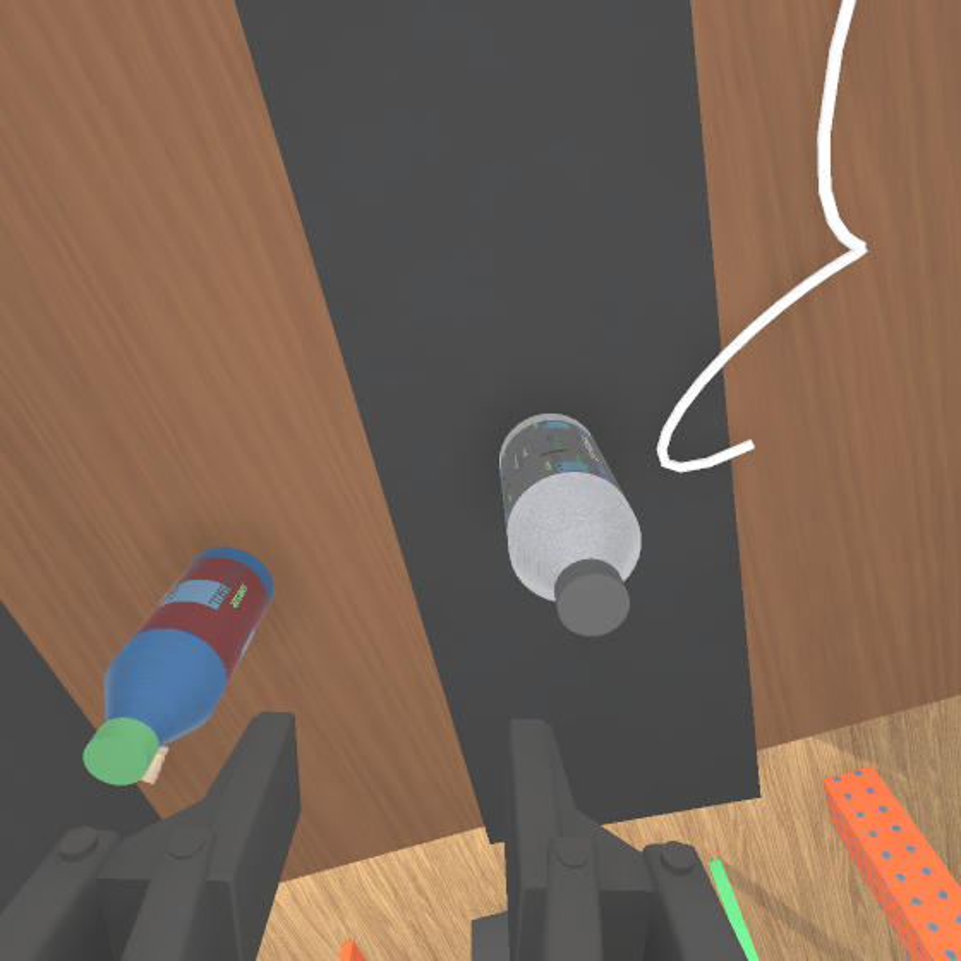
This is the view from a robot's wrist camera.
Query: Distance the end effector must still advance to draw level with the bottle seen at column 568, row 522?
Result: around 0.175 meters
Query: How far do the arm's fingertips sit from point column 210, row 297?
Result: around 0.348 meters
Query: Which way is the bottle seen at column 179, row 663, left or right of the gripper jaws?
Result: left
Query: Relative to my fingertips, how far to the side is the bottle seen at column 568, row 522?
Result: right by 0.056 meters
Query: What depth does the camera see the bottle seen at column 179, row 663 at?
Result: around 0.352 meters
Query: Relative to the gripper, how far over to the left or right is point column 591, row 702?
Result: right by 0.103 meters
